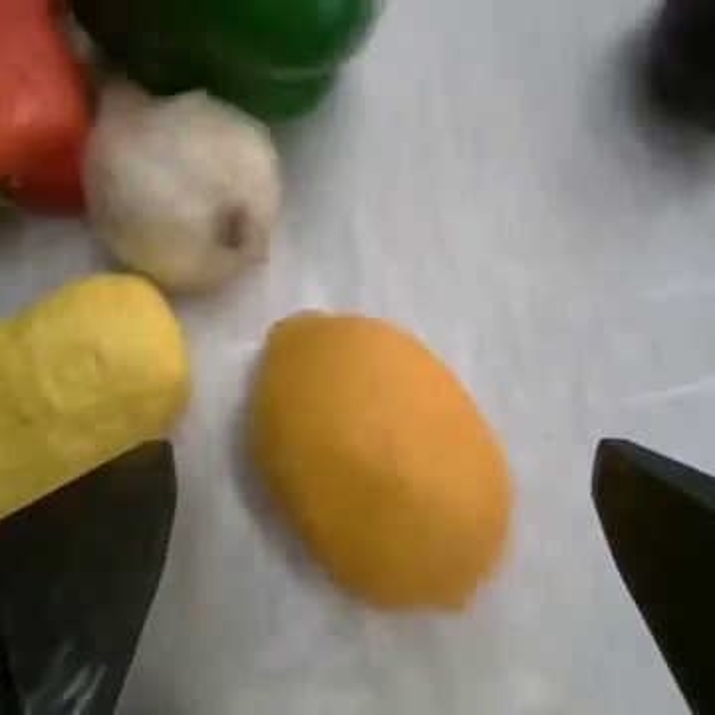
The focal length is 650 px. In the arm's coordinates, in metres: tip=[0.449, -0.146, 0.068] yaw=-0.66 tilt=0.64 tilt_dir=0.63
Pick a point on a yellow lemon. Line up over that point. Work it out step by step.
Yellow lemon: at (376, 457)
Spot straight below the gripper: (347, 483)
Gap right in the image ≈ 0.005 m
Gap up in the image ≈ 0.005 m
Image right, in the arm's axes = (cos(yaw), sin(yaw)) = (cos(-0.66), sin(-0.66)) = (0.790, -0.613)
Image up, in the arm's axes = (-sin(yaw), cos(yaw)) = (0.613, 0.790)
Move = gap right × image right + gap up × image up = 0.005 × (0.790, -0.613) + 0.005 × (0.613, 0.790) = (0.007, 0.001) m
New position = tip + move = (0.449, -0.146) + (0.007, 0.001) = (0.456, -0.145) m
Length of the move = √(0.007² + 0.001²) = 0.007 m
Lined up before the move (within 0.02 m)? 0.007 < 0.02, so yes
